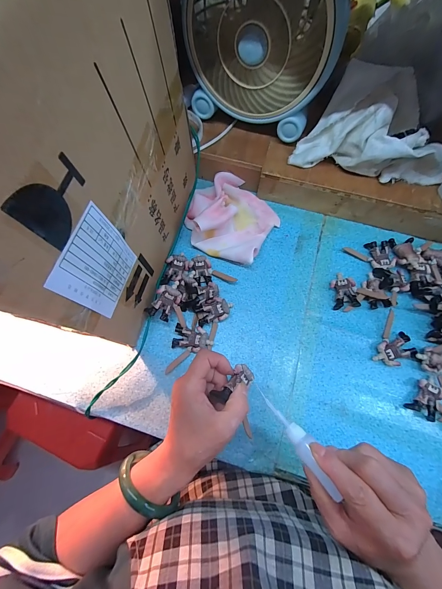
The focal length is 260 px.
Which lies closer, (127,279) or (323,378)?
(127,279)

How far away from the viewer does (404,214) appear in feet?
1.394

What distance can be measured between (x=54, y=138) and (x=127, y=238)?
4.78 inches

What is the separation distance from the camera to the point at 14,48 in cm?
13.6

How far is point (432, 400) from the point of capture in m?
0.357

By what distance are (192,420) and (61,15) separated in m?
0.310

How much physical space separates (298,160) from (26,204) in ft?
1.282

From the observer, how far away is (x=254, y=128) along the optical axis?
0.452 meters

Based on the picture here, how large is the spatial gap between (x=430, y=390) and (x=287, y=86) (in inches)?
18.53

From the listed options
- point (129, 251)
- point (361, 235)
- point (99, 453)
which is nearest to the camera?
point (129, 251)

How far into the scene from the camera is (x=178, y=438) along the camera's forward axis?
0.838 ft

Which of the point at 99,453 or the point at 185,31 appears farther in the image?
the point at 99,453

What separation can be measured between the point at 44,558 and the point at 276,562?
8.72 inches

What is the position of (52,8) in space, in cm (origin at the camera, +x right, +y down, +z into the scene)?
(-9.5, -16.1, 14.8)

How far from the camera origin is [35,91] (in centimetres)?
15.1

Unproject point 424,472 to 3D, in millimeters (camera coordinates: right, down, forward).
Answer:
(268, 236, 346)

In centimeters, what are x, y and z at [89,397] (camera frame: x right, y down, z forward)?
(-18.6, 14.6, 37.3)

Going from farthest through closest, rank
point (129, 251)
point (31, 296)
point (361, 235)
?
point (361, 235) > point (129, 251) > point (31, 296)

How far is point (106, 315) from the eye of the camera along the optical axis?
0.286 metres

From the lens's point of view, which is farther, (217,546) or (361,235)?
(361,235)

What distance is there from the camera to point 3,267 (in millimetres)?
162

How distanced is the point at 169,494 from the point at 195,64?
1.808 feet

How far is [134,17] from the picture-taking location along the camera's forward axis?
212mm
